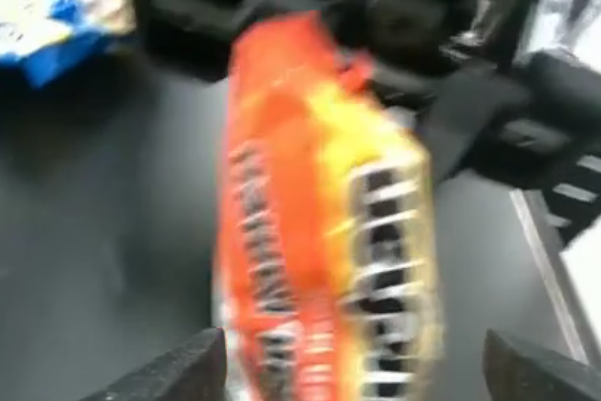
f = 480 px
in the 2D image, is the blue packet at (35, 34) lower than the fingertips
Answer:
no
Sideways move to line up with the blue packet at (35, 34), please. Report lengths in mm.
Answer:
141 to the left
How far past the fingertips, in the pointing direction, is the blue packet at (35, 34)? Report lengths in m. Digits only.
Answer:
0.147
